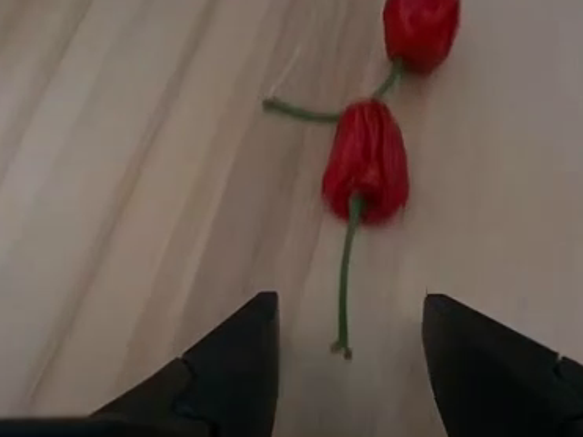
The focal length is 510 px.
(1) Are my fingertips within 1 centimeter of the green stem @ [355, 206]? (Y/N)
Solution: N.
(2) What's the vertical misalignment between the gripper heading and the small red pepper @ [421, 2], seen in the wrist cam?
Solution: 6.7 centimeters up.
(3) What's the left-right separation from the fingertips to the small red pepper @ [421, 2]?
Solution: 1.9 centimeters right.
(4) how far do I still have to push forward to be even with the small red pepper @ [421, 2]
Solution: About 4.5 centimeters.
